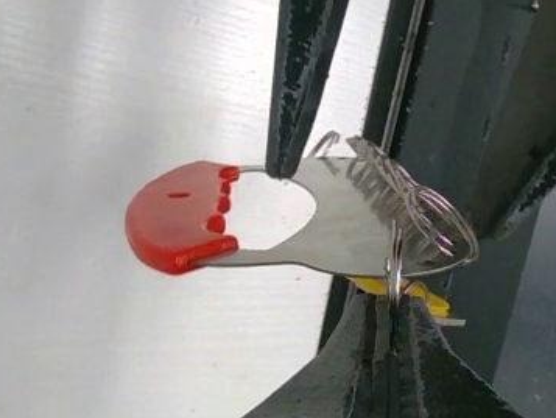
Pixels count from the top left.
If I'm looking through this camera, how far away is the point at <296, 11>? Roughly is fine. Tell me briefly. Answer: It's 94 millimeters away.
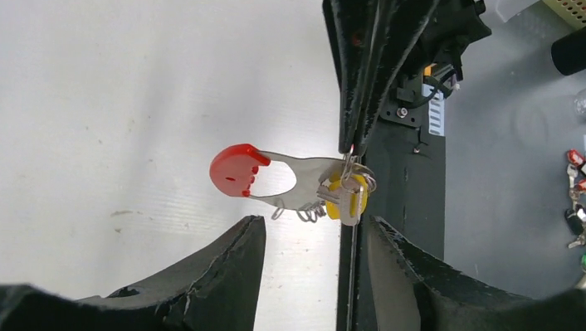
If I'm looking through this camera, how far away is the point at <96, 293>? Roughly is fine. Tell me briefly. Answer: It's 332 millimeters away.
